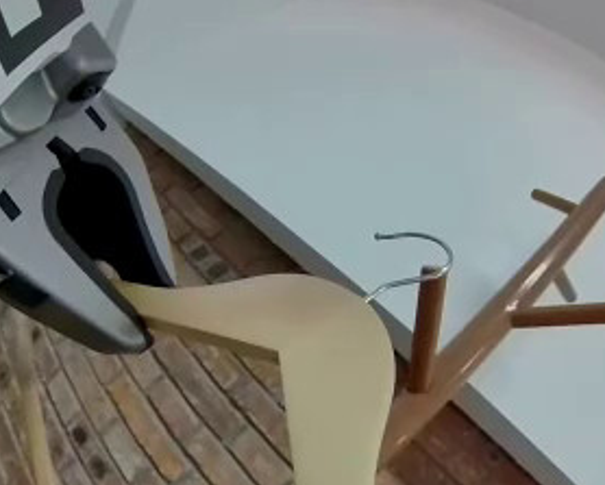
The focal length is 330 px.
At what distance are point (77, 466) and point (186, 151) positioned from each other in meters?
0.668

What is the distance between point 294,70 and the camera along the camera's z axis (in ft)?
2.975

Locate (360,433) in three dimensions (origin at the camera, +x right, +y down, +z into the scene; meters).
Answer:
(0.018, 0.062, 0.094)

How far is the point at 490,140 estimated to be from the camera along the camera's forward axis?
0.657 m

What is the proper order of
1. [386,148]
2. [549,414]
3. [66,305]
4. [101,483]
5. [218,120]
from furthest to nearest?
[218,120] → [386,148] → [101,483] → [549,414] → [66,305]

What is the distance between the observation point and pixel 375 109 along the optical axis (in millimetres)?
744

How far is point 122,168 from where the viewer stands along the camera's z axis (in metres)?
0.182

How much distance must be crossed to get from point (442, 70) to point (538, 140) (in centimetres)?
34.6

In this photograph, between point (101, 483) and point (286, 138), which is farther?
point (286, 138)

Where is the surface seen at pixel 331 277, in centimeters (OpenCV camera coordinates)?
(4.6, 5.4, 52.6)

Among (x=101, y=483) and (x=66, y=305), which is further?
(x=101, y=483)

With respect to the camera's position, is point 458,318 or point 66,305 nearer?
point 66,305

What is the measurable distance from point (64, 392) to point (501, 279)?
0.825m

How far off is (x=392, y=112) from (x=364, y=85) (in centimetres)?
13.6

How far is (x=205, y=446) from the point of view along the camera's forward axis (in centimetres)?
46.8

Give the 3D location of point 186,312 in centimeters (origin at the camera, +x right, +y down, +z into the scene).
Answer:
(-5.3, 2.9, 14.5)

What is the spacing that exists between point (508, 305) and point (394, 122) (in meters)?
0.563

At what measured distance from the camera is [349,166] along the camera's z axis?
62.8 cm

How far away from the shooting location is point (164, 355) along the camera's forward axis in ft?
1.914

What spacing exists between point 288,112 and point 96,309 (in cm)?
71.2

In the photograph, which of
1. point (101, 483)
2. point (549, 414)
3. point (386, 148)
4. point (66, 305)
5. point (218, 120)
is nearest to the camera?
point (66, 305)

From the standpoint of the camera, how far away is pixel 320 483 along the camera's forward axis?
8.5 centimetres

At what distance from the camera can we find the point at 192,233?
77.4 cm
